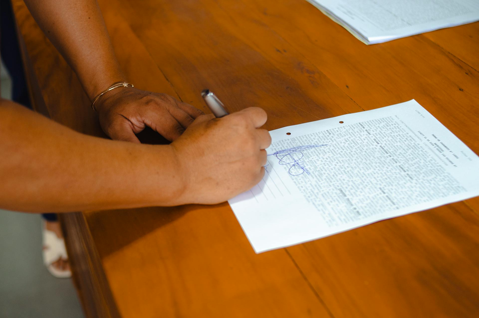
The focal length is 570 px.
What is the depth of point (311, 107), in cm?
84.3
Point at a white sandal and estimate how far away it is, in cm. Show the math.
Pixel: (54, 253)
Endpoints: (44, 221), (61, 277)
Size in the image = sqrt((61 - 44)^2 + (277 - 221)^2) = 59 px
Actual size: about 14.6 cm
Distance from the camera = focal length * actual size / size in the image = 570 * 14.6 / 59 = 141.1 cm
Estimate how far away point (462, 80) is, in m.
0.894
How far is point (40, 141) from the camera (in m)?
0.607
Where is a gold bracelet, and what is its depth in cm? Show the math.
Pixel: (109, 89)
Endpoints: (91, 103), (125, 81)
Size in the image = sqrt((125 - 91)^2 + (103 - 81)^2) = 40 px
Actual size: about 5.8 cm
Distance from the camera = focal length * actual size / size in the image = 570 * 5.8 / 40 = 82.7 cm
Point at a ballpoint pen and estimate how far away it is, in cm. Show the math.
Pixel: (214, 103)
Endpoints: (203, 90), (223, 116)
Size in the image = sqrt((223 - 203)^2 + (116 - 90)^2) = 33 px
Actual size: about 4.2 cm
Distance from the camera = focal length * actual size / size in the image = 570 * 4.2 / 33 = 72.5 cm
